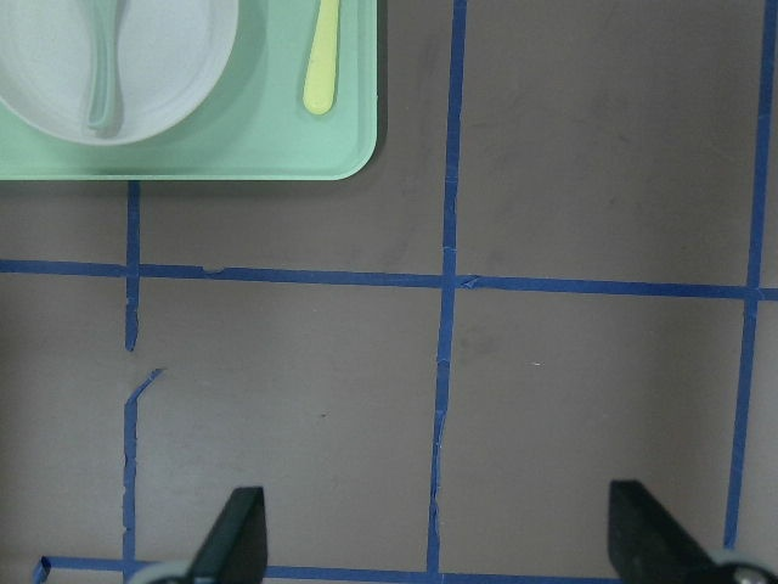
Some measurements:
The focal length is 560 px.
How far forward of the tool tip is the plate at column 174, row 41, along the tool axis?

About 0.282 metres

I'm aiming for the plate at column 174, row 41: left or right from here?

Left

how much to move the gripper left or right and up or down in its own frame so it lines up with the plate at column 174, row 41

0.177 metres left, 0.218 metres up

